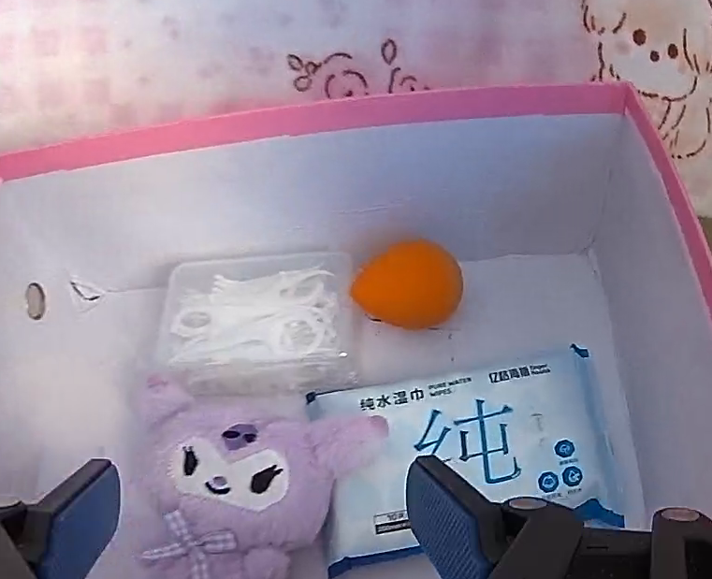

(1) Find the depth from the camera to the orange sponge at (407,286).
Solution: approximately 29.8 cm
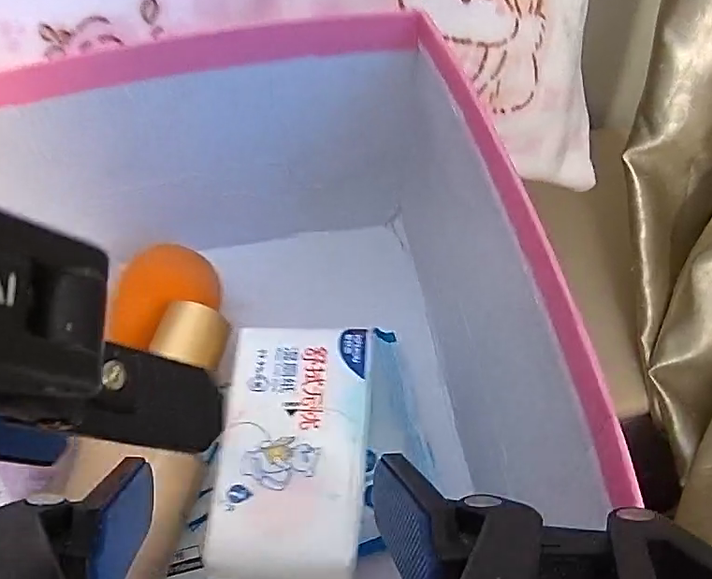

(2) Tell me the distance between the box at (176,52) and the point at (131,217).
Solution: approximately 7.8 cm
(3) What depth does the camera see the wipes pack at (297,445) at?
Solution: approximately 19.3 cm
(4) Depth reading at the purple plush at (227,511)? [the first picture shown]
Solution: approximately 24.5 cm
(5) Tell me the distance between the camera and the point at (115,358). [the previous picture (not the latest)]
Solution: approximately 33.2 cm
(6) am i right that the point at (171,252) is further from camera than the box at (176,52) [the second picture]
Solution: yes
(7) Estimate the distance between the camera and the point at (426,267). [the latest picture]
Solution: approximately 26.9 cm
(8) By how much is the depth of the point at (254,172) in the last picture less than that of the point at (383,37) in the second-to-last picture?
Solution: 7.5 cm
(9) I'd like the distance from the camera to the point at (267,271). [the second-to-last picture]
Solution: approximately 32.0 cm
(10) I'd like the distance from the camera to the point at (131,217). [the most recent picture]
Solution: approximately 26.2 cm
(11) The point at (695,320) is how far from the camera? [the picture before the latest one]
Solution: approximately 21.3 cm
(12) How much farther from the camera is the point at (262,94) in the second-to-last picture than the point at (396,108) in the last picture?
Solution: 10.1 cm
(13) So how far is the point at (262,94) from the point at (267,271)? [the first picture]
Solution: approximately 9.6 cm
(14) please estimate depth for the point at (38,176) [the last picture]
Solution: approximately 23.4 cm
